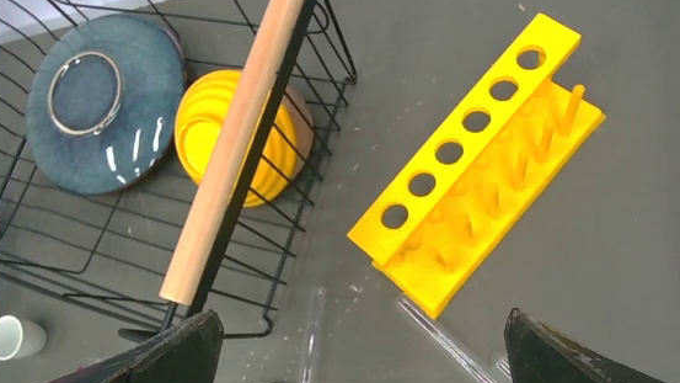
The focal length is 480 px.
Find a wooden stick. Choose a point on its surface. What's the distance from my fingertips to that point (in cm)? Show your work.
Where the fingertips would meet: at (362, 321), depth ≈ 14.9 cm
Wooden stick: at (191, 256), depth ≈ 27.5 cm
Forward = object depth − fingertip depth = 27.5 − 14.9 = 12.6 cm
Right of the fingertips ≈ -10.1 cm
Down from the fingertips ≈ -1.9 cm
Total distance = √(forward² + right² + down²) = √(12.6² + (-10.1)² + (-1.9)²) = 16.3 cm
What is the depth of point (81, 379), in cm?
9.1
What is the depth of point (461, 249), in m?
0.423
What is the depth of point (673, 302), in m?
0.386
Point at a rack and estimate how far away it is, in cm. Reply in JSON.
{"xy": [92, 251], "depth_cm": 53.3}
